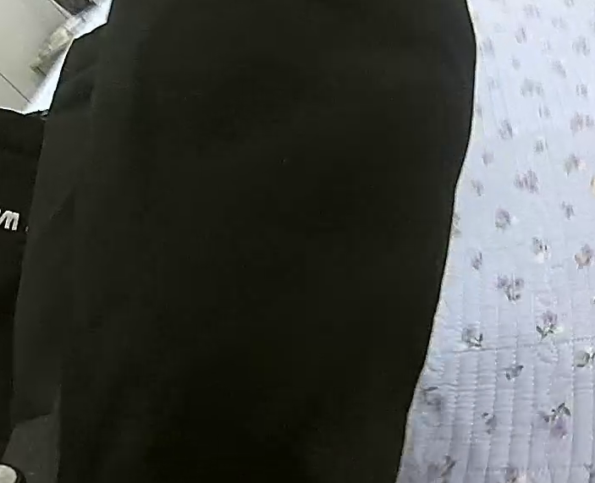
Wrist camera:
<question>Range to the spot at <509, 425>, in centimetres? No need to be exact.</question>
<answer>26 centimetres</answer>
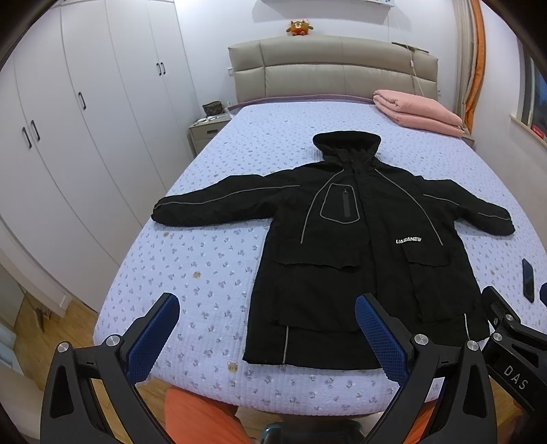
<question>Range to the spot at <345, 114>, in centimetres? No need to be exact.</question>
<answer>120 centimetres</answer>
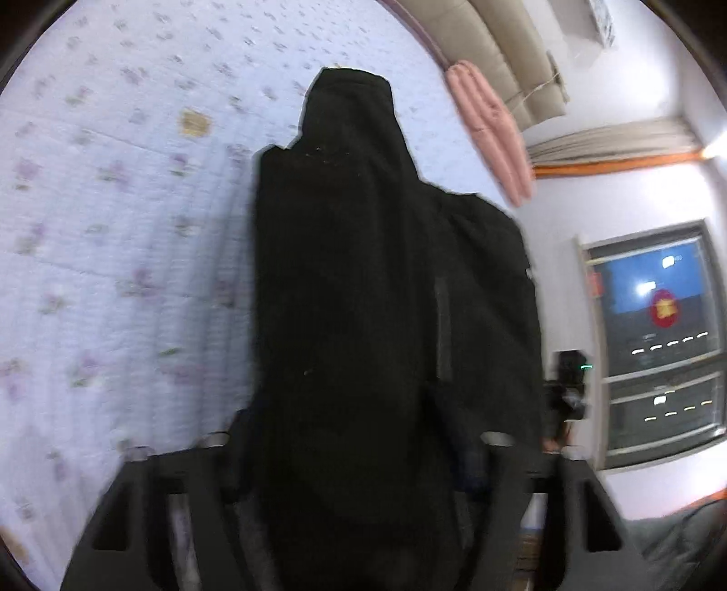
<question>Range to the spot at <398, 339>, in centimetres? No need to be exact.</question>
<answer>11 centimetres</answer>
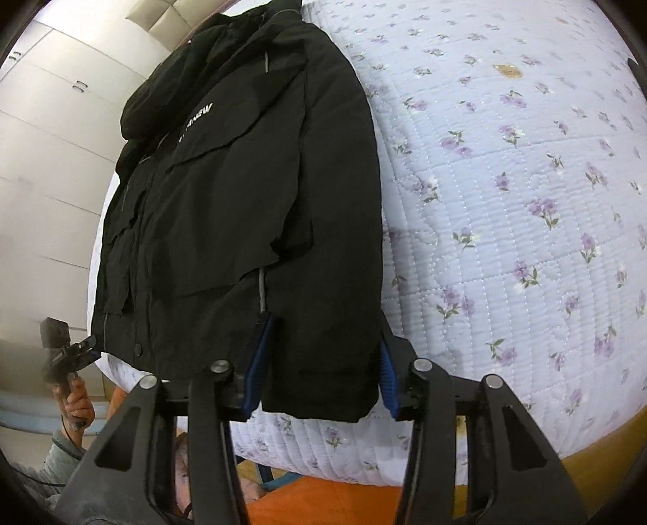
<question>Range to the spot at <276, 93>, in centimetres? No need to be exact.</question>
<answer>17 centimetres</answer>
